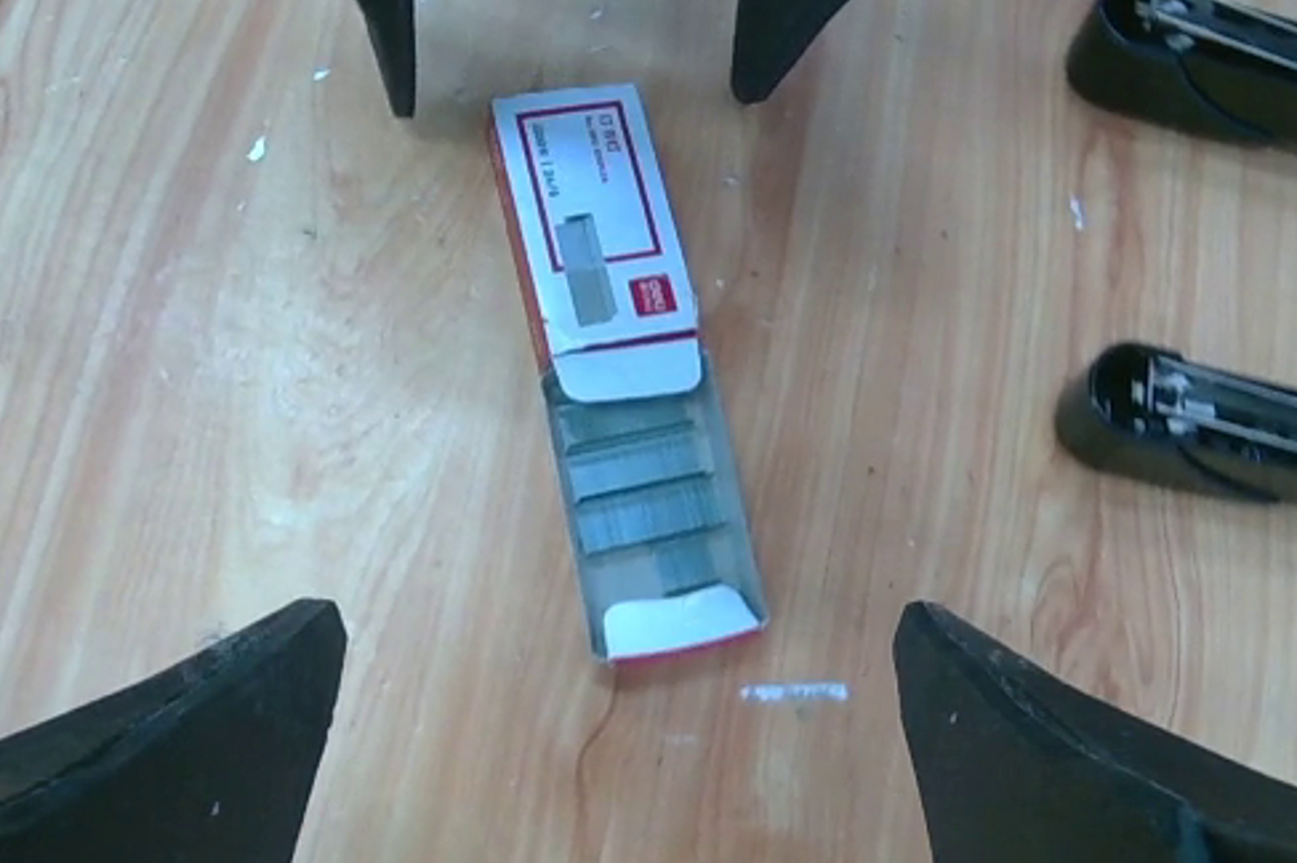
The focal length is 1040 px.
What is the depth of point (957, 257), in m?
0.279
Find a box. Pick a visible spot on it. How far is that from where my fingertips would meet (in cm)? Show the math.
Where the fingertips would meet: pixel (613, 632), depth ≈ 14.9 cm
Box: pixel (640, 435), depth ≈ 25.0 cm
Ahead = object depth − fingertip depth = 25.0 − 14.9 = 10.1 cm
Right of the fingertips ≈ 0.2 cm
Down from the fingertips ≈ -3.4 cm
Distance = √(ahead² + right² + down²) = √(10.1² + 0.2² + (-3.4)²) = 10.7 cm
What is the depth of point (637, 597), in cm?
24.3
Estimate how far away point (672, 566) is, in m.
0.246
